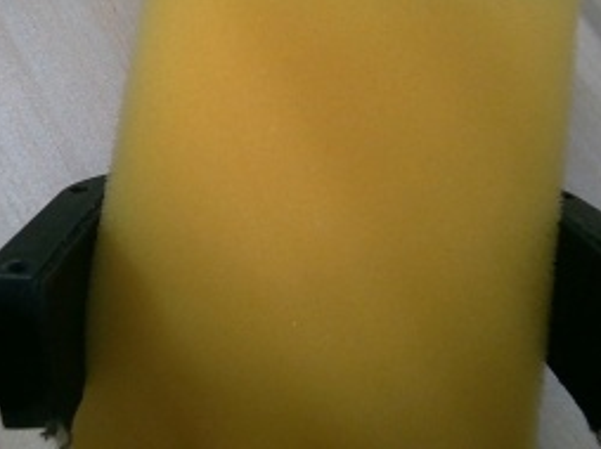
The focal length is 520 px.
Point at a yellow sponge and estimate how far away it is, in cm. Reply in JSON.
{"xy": [339, 213], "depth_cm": 6.7}
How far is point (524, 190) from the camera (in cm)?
6.8
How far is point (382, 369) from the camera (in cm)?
6.6
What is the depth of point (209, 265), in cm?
6.7
